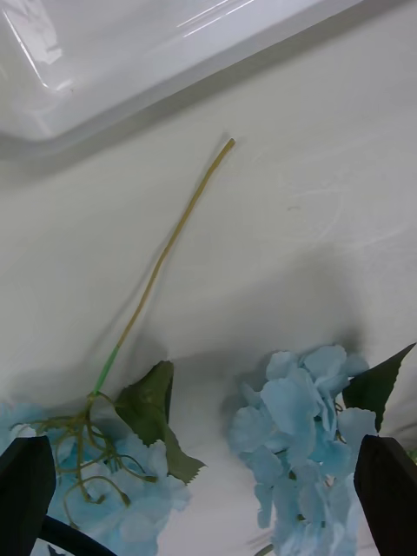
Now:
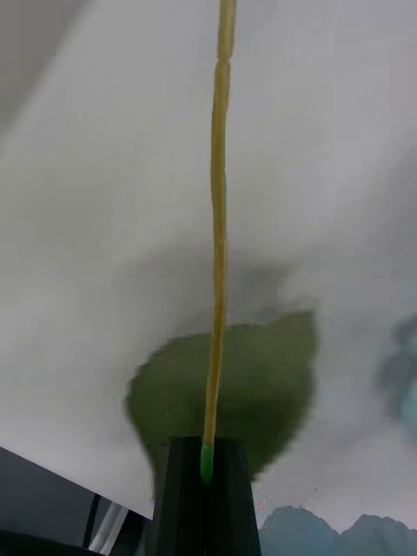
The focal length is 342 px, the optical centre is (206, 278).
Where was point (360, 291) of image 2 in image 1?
[226, 345]
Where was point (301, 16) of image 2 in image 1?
[234, 191]
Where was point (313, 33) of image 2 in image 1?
[237, 201]
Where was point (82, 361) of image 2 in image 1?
[21, 335]
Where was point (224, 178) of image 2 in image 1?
[166, 254]
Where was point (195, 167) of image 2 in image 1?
[151, 241]
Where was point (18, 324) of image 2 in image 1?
out of view
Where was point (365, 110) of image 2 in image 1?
[254, 248]
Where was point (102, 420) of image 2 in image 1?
[16, 383]
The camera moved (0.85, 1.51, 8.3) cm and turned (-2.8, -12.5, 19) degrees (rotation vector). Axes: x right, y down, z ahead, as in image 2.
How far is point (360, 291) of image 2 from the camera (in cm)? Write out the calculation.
In image 1: (226, 345)
Lens distortion: small
Without the rotation = (226, 345) rotated by (2.8, 12.5, -19) degrees = (320, 307)
Disparity in x = 320 - 360 = -40 px
Pixels from centre = 320 - 206 = 114 px
Depth = (focal length * move right - pixels from centre * move ahead) / disparity = (342 * 0.85 - 114 * 8.3) / (-40) = (290.7 - 946.2) / (-40) = -655.5 / (-40) = 16.4 cm
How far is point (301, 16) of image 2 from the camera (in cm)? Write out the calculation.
In image 1: (234, 191)
Lens distortion: small
Without the rotation = (234, 191) rotated by (2.8, 12.5, -19) degrees = (276, 153)
Disparity in y = 153 - 16 = 137 px
Pixels from centre = 153 - 278 = -125 px
Depth = (focal length * move down - pixels from centre * move ahead) / disparity = (342 * 1.51 - (-125) * 8.3) / 137 = (516.42 - (-1037.5)) / 137 = 1553.92 / 137 = 11.3 cm
